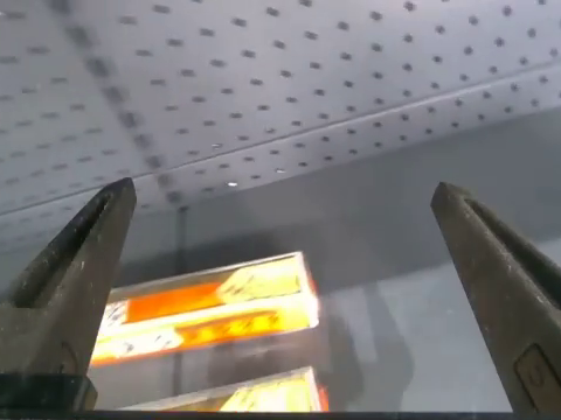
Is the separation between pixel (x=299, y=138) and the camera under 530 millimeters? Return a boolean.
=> true
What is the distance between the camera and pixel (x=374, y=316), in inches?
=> 10.8 inches
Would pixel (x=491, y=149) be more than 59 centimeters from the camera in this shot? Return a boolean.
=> false
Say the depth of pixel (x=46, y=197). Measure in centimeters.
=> 35.8 centimeters
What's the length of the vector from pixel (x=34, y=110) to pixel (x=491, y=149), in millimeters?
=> 401 millimeters
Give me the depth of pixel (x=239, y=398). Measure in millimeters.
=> 211 millimeters
